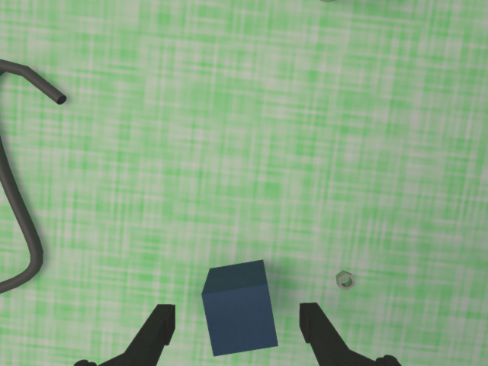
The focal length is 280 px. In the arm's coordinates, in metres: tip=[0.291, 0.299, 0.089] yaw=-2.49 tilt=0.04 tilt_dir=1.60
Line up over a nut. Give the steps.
Nut: pixel (347, 284)
Where the gripper would land: (238, 290)
Gap right in the picture ≈ 0.068 m
Gap up in the picture ≈ 0.005 m
Picture right, in the arm's axes = (cos(yaw), sin(yaw)) = (cos(-2.49), sin(-2.49)) = (-0.795, -0.606)
Picture up, in the arm's axes = (-sin(yaw), cos(yaw)) = (0.606, -0.795)
Move = gap right × picture right + gap up × picture up = 0.068 × (-0.795, -0.606) + 0.005 × (0.606, -0.795) = (-0.051, -0.045) m
Target = tip + move = (0.291, 0.299) + (-0.051, -0.045) = (0.240, 0.254) m
Distance to move = √((-0.051)² + (-0.045)²) = 0.068 m
Lined up already (within 0.02 m)? 0.068 ≥ 0.02, so no
